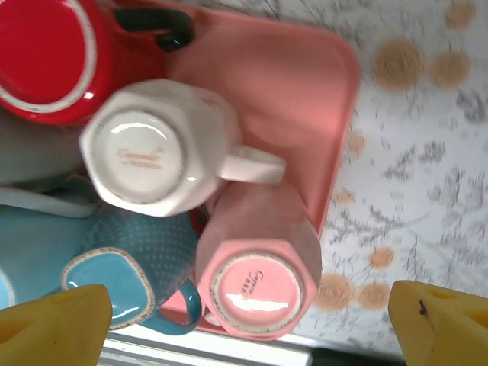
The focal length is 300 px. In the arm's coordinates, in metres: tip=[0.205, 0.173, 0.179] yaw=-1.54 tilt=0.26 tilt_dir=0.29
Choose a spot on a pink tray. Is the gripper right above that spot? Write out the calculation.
Pink tray: pixel (304, 91)
Spot straight below the gripper: (256, 229)
Offset right in the image ~ 0.035 m
Offset up in the image ~ 0.079 m
Image right, in the arm's axes = (cos(yaw), sin(yaw)) = (cos(-1.54), sin(-1.54)) = (0.031, -1.000)
Image up, in the arm's axes = (-sin(yaw), cos(yaw)) = (1.000, 0.031)
Move = offset right * image right + offset up * image up = 0.035 * (0.031, -1.000) + 0.079 * (1.000, 0.031) = (0.080, -0.033) m
New position = tip + move = (0.205, 0.173) + (0.080, -0.033) = (0.285, 0.140) m
Distance to move = sqrt(0.080**2 + (-0.033)**2) = 0.087 m
Lined up (within 0.02 m)? 0.087 >= 0.02, so no
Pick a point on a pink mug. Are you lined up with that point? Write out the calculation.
Pink mug: pixel (255, 278)
Spot straight below the gripper: (256, 229)
Offset right in the image ~ -0.001 m
Offset up in the image ~ -0.023 m
Image right, in the arm's axes = (cos(yaw), sin(yaw)) = (cos(-1.54), sin(-1.54)) = (0.031, -1.000)
Image up, in the arm's axes = (-sin(yaw), cos(yaw)) = (1.000, 0.031)
Move = offset right * image right + offset up * image up = -0.001 * (0.031, -1.000) + (-0.023) * (1.000, 0.031) = (-0.023, 0.000) m
New position = tip + move = (0.205, 0.173) + (-0.023, 0.000) = (0.182, 0.173) m
Distance to move = sqrt((-0.023)**2 + 0.000**2) = 0.023 m
Lined up (within 0.02 m)? 0.023 >= 0.02, so no
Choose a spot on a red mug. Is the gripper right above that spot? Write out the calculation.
Red mug: pixel (42, 53)
Spot straight below the gripper: (256, 229)
Offset right in the image ~ -0.116 m
Offset up in the image ~ 0.094 m
Image right, in the arm's axes = (cos(yaw), sin(yaw)) = (cos(-1.54), sin(-1.54)) = (0.031, -1.000)
Image up, in the arm's axes = (-sin(yaw), cos(yaw)) = (1.000, 0.031)
Move = offset right * image right + offset up * image up = -0.116 * (0.031, -1.000) + 0.094 * (1.000, 0.031) = (0.090, 0.119) m
New position = tip + move = (0.205, 0.173) + (0.090, 0.119) = (0.295, 0.292) m
Distance to move = sqrt(0.090**2 + 0.119**2) = 0.149 m
Lined up (within 0.02 m)? 0.149 >= 0.02, so no
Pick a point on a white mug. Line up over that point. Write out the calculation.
White mug: pixel (145, 155)
Spot straight below the gripper: (256, 229)
Offset right in the image ~ -0.052 m
Offset up in the image ~ 0.040 m
Image right, in the arm's axes = (cos(yaw), sin(yaw)) = (cos(-1.54), sin(-1.54)) = (0.031, -1.000)
Image up, in the arm's axes = (-sin(yaw), cos(yaw)) = (1.000, 0.031)
Move = offset right * image right + offset up * image up = -0.052 * (0.031, -1.000) + 0.040 * (1.000, 0.031) = (0.038, 0.053) m
New position = tip + move = (0.205, 0.173) + (0.038, 0.053) = (0.243, 0.226) m
Distance to move = sqrt(0.038**2 + 0.053**2) = 0.065 m
Lined up to begin with (within 0.02 m)? 0.065 >= 0.02, so no
